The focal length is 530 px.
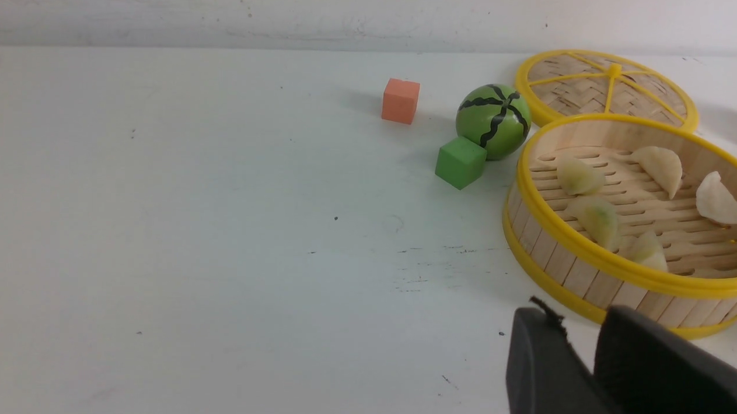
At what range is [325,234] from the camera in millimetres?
465

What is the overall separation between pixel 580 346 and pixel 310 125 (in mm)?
359

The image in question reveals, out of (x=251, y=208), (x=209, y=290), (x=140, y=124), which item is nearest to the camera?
(x=209, y=290)

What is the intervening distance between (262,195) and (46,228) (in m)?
0.180

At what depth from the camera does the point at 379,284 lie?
426 millimetres

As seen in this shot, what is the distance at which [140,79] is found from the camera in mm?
640

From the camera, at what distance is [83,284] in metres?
0.404

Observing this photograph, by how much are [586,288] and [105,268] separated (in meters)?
0.374

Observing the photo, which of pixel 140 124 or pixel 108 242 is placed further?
pixel 140 124

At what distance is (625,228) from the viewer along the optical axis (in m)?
0.444

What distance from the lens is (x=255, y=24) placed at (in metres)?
0.718

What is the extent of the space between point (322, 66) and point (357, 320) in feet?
1.343

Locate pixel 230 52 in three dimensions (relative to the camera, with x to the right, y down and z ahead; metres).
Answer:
(-0.185, -0.208, 0.713)

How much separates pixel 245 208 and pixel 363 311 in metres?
0.155

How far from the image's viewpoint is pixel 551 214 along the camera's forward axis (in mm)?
409

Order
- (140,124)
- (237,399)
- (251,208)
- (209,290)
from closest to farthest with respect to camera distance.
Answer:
(237,399), (209,290), (251,208), (140,124)

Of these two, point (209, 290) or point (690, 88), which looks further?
point (690, 88)

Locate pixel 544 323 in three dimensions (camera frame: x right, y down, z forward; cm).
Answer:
(3.5, 2.3, 10.4)

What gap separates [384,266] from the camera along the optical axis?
0.442m

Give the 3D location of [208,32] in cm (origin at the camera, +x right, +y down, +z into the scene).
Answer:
(-21.7, -23.5, 71.9)

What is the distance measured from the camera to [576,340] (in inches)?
15.76

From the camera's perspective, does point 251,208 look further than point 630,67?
No
